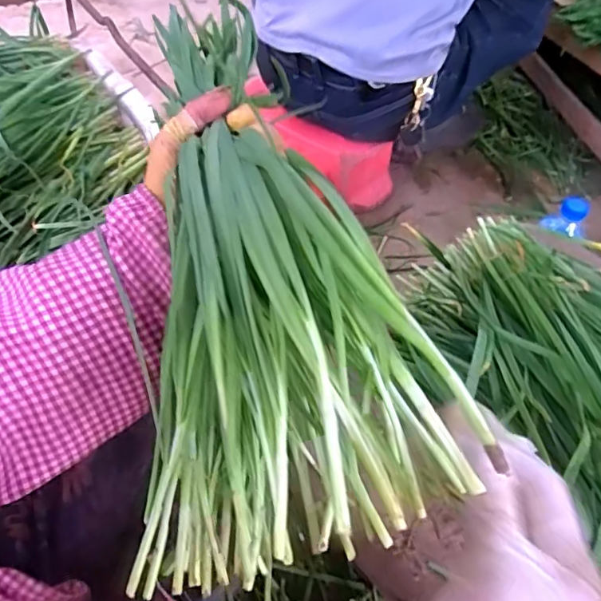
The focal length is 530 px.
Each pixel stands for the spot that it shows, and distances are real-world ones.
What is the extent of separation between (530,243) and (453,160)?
662mm

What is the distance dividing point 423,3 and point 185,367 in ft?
2.227

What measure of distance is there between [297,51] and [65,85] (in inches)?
15.15

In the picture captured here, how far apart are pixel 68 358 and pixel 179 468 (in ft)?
0.348

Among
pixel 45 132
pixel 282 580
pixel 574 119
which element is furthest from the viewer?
pixel 574 119

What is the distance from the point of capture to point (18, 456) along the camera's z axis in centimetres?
31.2

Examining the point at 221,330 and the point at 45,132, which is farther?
the point at 45,132

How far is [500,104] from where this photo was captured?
3.771 feet

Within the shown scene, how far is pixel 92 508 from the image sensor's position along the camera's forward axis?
0.370m

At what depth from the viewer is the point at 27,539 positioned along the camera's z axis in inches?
13.46

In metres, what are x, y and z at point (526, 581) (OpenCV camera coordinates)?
(0.095, 0.118, 0.227)

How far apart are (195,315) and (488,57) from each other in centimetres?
74.5

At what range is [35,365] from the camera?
0.303m

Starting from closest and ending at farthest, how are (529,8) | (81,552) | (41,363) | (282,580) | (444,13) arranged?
(41,363) < (81,552) < (282,580) < (444,13) < (529,8)

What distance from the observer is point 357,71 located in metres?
0.798

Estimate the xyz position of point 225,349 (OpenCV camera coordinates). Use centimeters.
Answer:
(-3.6, 2.3, 25.3)

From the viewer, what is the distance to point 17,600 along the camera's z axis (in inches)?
12.71

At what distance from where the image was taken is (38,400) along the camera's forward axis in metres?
0.309

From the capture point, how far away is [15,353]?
0.300m

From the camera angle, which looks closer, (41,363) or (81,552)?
(41,363)

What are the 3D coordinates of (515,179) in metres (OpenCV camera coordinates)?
(0.428, -0.242, 1.078)

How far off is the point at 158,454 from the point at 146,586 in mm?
58

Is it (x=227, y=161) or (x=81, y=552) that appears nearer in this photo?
(x=227, y=161)
